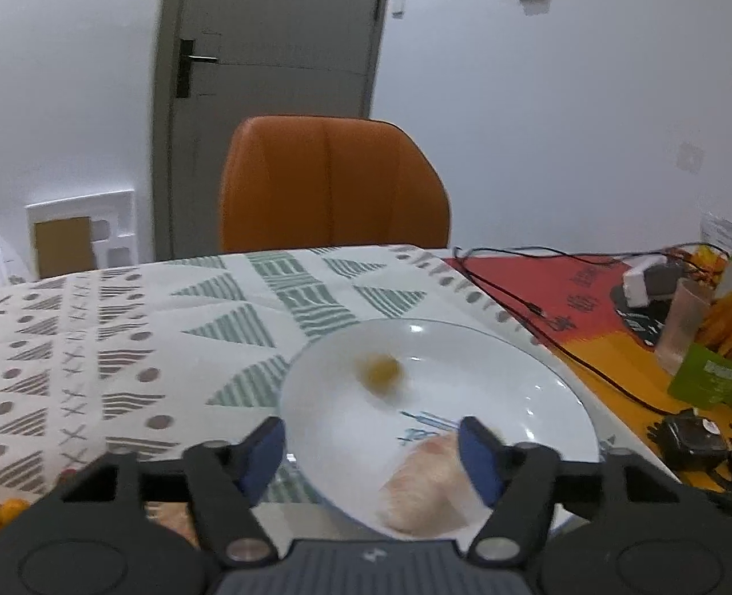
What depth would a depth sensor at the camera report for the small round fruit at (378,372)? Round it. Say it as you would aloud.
Thirty-one centimetres
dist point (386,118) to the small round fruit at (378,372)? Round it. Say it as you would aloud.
One hundred fifty centimetres
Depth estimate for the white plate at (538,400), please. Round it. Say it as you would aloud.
Twenty-eight centimetres
